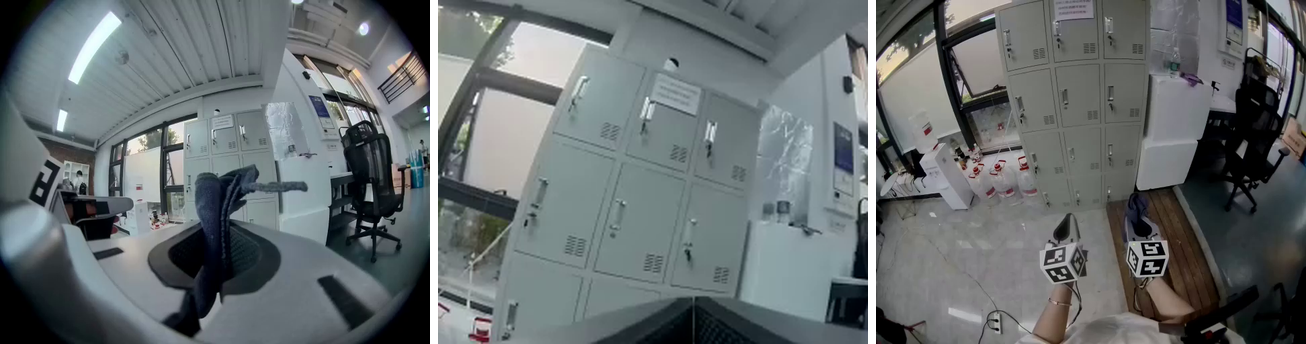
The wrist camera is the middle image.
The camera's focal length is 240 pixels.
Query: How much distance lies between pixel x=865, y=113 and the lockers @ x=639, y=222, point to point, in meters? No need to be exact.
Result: roughly 3.45 m
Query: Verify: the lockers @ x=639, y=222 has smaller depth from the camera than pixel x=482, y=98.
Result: yes
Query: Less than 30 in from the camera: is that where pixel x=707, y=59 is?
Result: no
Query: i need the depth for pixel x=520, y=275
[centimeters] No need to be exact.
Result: 76 cm from the camera.
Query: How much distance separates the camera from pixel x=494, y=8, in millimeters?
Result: I'd say 1670 mm.
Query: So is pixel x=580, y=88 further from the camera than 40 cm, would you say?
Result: yes
